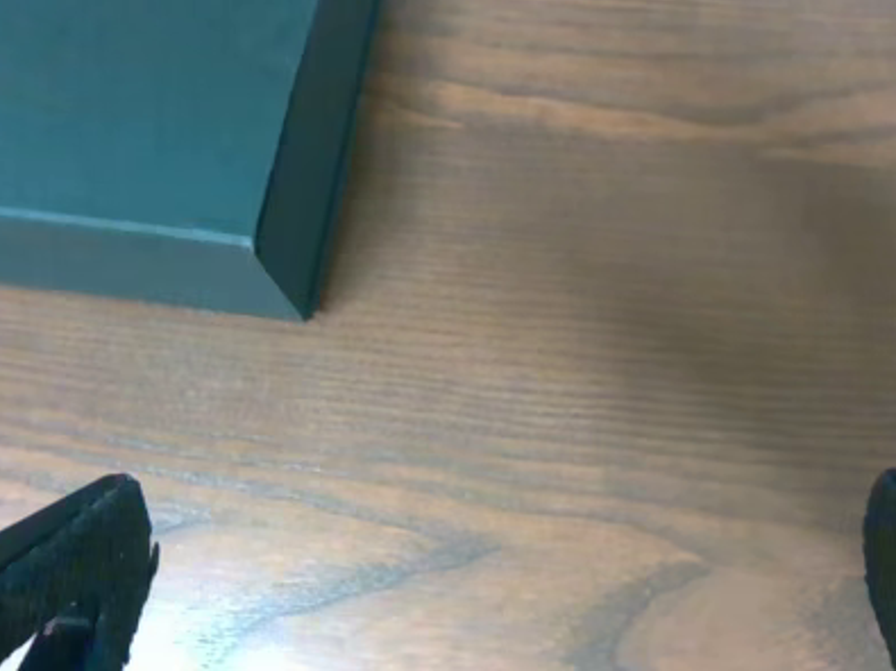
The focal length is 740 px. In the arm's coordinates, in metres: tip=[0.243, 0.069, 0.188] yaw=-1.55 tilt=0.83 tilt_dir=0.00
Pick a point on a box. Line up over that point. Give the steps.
Box: pixel (75, 23)
Spot straight below the gripper: (479, 554)
Gap right in the image: about -0.141 m
Gap up in the image: about 0.163 m
Image right, in the arm's axes = (cos(yaw), sin(yaw)) = (cos(-1.55), sin(-1.55)) = (0.021, -1.000)
Image up, in the arm's axes = (-sin(yaw), cos(yaw)) = (1.000, 0.021)
Move = gap right * image right + gap up * image up = -0.141 * (0.021, -1.000) + 0.163 * (1.000, 0.021) = (0.160, 0.144) m
Goal = tip + move = (0.243, 0.069) + (0.160, 0.144) = (0.403, 0.213) m
Length of the move = sqrt(0.160^2 + 0.144^2) = 0.215 m
Already lined up (within 0.02 m)? 0.215 >= 0.02, so no
